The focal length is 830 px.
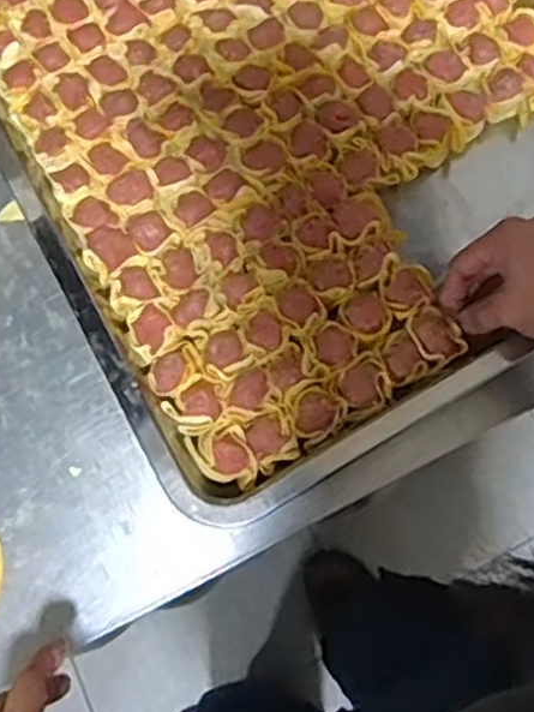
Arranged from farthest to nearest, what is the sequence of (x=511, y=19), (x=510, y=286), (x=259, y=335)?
(x=511, y=19) > (x=259, y=335) > (x=510, y=286)

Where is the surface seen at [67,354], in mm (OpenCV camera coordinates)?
(-128, -3, 541)

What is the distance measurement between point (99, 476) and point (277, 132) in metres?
0.246

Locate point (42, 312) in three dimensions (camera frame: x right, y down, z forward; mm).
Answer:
(-146, -30, 546)

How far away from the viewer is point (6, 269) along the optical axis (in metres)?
0.551

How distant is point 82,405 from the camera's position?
53.4 cm

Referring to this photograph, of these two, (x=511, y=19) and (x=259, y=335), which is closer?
(x=259, y=335)

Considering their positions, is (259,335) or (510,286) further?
(259,335)

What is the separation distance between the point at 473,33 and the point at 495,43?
17mm

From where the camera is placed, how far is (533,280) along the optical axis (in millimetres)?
445

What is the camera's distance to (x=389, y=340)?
50.8cm

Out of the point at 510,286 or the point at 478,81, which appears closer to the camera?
the point at 510,286

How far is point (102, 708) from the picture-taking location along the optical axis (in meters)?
1.291

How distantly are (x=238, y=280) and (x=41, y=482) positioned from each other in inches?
6.74

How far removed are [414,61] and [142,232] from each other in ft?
0.720

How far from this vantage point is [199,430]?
0.504 meters

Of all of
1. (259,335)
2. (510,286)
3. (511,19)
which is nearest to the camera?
(510,286)

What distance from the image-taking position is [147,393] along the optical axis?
500 mm

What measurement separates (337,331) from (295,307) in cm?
2.9

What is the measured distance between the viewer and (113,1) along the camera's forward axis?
1.812ft

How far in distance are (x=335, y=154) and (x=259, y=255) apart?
0.087m

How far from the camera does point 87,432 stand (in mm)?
530

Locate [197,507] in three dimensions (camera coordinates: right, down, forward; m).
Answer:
(-0.038, 0.082, 0.479)
